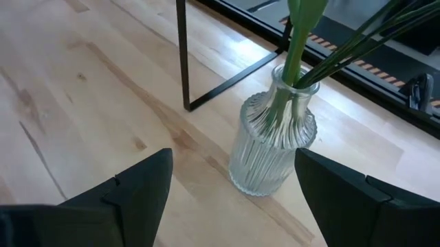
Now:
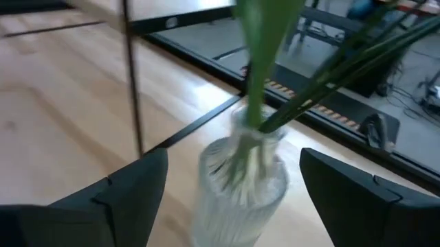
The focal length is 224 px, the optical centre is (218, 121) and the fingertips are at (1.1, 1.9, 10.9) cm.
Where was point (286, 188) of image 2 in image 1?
[314, 137]
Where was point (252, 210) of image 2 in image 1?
[284, 152]
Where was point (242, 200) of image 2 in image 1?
[276, 143]
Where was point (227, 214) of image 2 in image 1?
[262, 154]
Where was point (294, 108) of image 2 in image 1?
[331, 64]
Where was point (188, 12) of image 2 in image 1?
out of view
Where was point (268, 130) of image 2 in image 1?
[303, 86]
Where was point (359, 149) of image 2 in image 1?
[397, 110]
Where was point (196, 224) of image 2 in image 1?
[234, 162]
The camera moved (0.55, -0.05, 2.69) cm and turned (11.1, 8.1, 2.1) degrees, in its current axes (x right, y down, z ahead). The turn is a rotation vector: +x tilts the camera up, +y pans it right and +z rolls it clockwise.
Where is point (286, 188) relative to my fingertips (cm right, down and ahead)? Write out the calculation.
Match in image 1: (314, 137)
Lens distortion: small
Without the rotation = (314, 137) rotated by (-11.1, -8.1, -2.1) degrees = (282, 177)
Shift in y = 177 - 188 = -11 px
Pixels from centre = 177 - 121 = 56 px
Depth = (focal length × move down - pixels from centre × move ahead) / shift = (224 × (-0.05) - 56 × 2.69) / (-11) = (-11.2 - 150.64) / (-11) = -161.84 / (-11) = 14.7 cm
Right of the camera = (x - centre x) × depth / focal length = (286 - 218) × 14.7 / 224 = 4.5 cm
Down from the camera = (y - centre y) × depth / focal length = (188 - 121) × 14.7 / 224 = 4.4 cm
From the fingertips = (right, down, depth) - fingertips = (4.5, 4.4, 14.7) - (1.1, 1.9, 10.9) = (3.4, 2.5, 3.8) cm
If I closed now, would that point be between the fingertips? no
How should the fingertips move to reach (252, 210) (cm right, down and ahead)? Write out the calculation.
Match in image 1: (284, 152)
Lens distortion: small
Without the rotation = (284, 152) rotated by (-11.1, -8.1, -2.1) degrees = (255, 194)
Shift in y = 194 - 210 = -16 px
Pixels from centre = 194 - 121 = 73 px
Depth = (focal length × move down - pixels from centre × move ahead) / shift = (224 × (-0.05) - 73 × 2.69) / (-16) = (-11.2 - 196.37) / (-16) = -207.57 / (-16) = 13.0 cm
Right of the camera = (x - centre x) × depth / focal length = (252 - 218) × 13.0 / 224 = 2.0 cm
Down from the camera = (y - centre y) × depth / focal length = (210 - 121) × 13.0 / 224 = 5.2 cm
From the fingertips = (right, down, depth) - fingertips = (2.0, 5.2, 13.0) - (1.1, 1.9, 10.9) = (0.9, 3.3, 2.1) cm
If I closed now, would that point be between the fingertips? no
